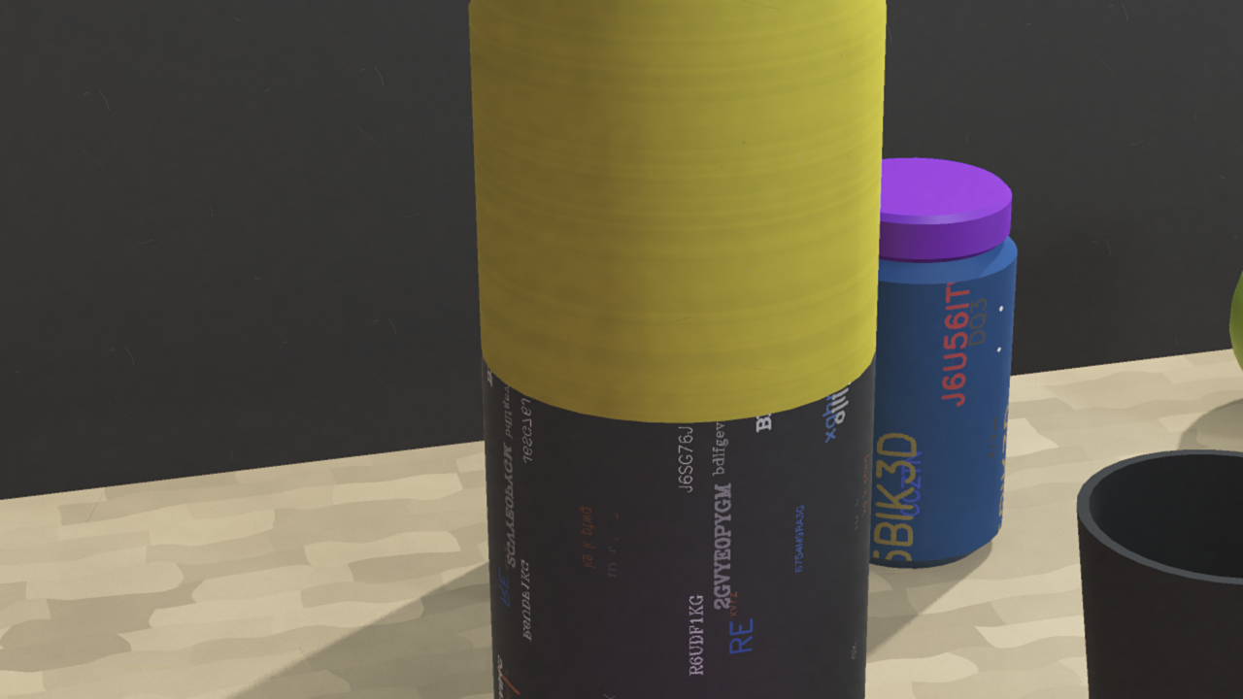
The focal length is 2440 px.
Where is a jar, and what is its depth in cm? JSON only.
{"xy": [940, 362], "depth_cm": 73.7}
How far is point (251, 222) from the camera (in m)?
0.92
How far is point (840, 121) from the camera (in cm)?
49.4
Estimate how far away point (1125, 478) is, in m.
0.62
